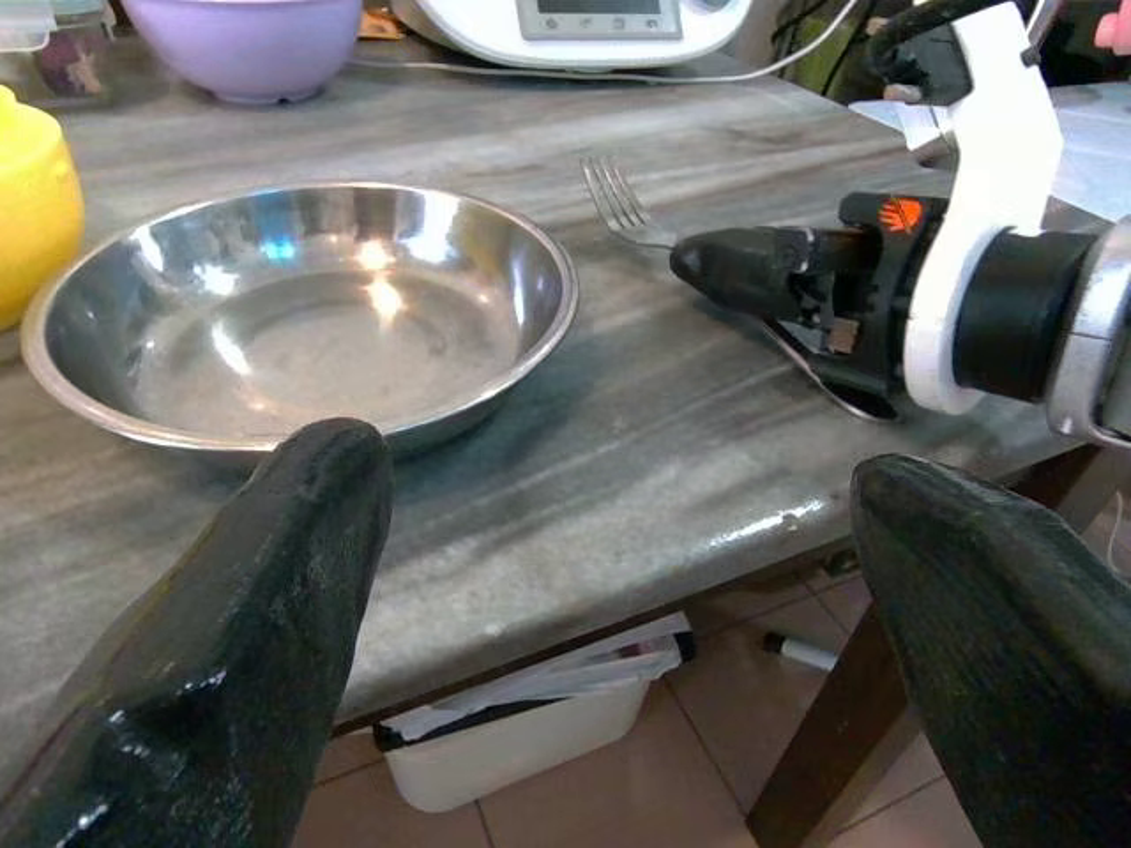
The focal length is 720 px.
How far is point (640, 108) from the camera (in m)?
0.501
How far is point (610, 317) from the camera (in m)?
0.286
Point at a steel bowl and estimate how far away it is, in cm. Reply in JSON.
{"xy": [301, 308], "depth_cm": 26.7}
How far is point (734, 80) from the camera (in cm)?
57.3
